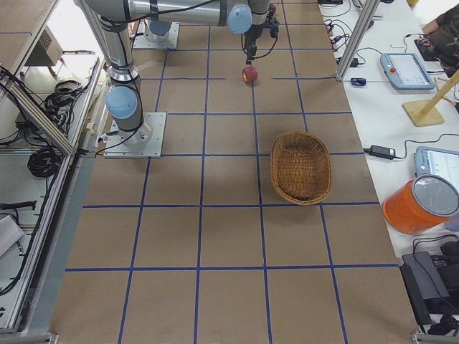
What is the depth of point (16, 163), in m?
1.933
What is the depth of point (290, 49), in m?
1.551
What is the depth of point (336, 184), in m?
1.105
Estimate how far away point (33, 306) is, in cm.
161.8
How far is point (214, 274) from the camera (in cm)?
93.5
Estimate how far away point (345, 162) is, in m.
1.155
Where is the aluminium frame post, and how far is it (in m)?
(368, 14), 1.100 m
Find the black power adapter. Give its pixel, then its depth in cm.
(374, 150), 126.4 cm
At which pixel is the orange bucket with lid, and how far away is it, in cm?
(425, 203), 91.8 cm
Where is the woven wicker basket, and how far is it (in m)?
(301, 168), 1.124 m
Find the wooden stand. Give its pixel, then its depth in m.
(425, 112), 1.366 m
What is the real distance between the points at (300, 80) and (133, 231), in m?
1.103
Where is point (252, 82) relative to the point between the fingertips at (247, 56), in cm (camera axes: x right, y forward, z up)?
4.4, 25.2, -3.0
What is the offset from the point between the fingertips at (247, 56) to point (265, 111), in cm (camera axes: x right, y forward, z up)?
10.3, 16.0, -20.4
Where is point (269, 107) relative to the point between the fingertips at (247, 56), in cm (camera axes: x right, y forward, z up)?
12.3, 17.7, -17.9
